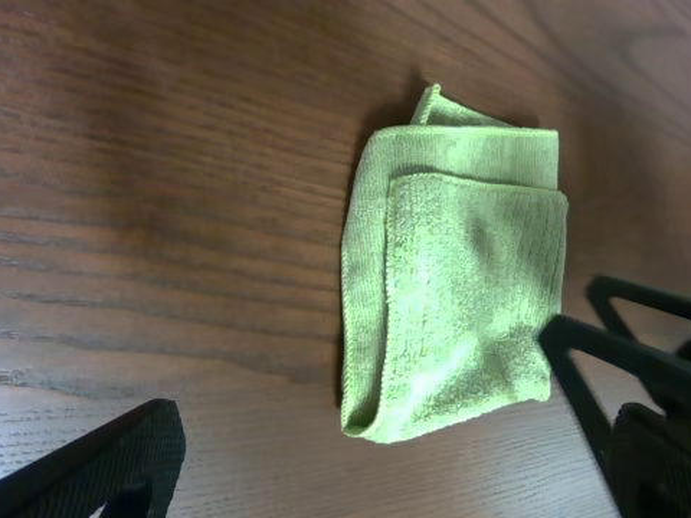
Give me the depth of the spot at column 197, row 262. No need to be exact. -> 21 centimeters
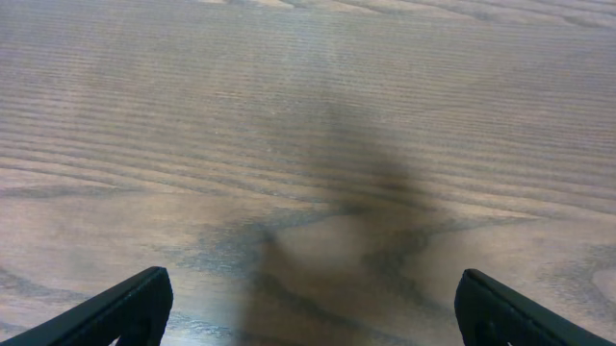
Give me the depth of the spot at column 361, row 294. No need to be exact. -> 17 centimeters
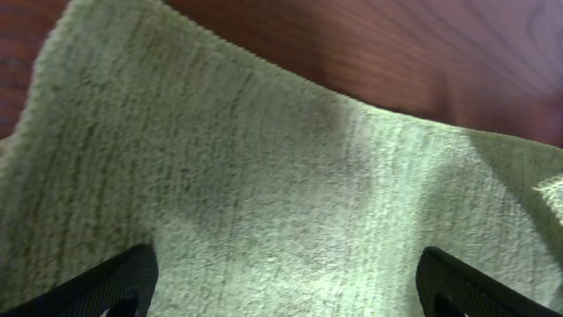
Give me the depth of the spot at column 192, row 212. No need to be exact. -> 11 centimeters
